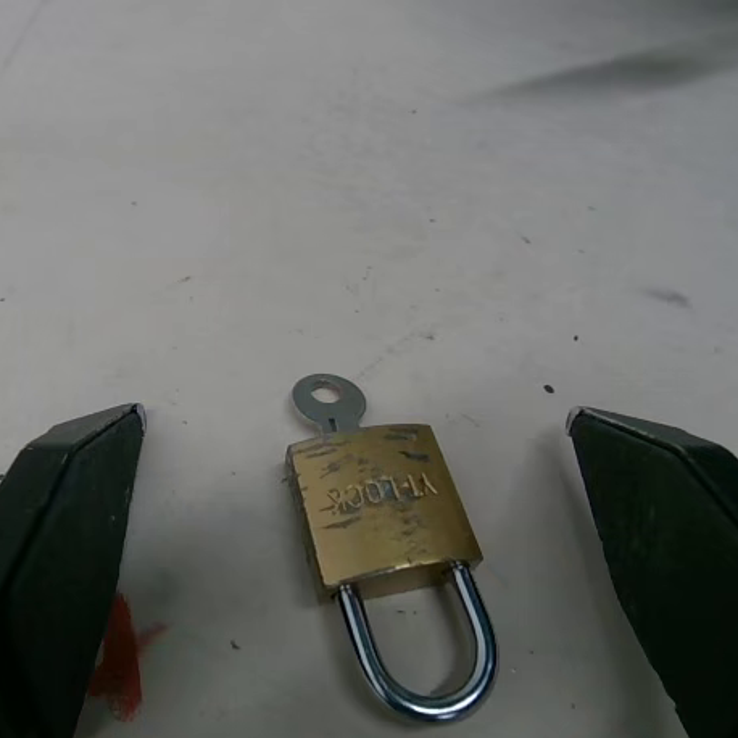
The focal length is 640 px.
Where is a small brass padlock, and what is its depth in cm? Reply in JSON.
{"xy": [374, 490], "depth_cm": 9.1}
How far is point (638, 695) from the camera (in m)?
0.09
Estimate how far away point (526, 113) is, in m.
0.17
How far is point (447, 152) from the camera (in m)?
0.16
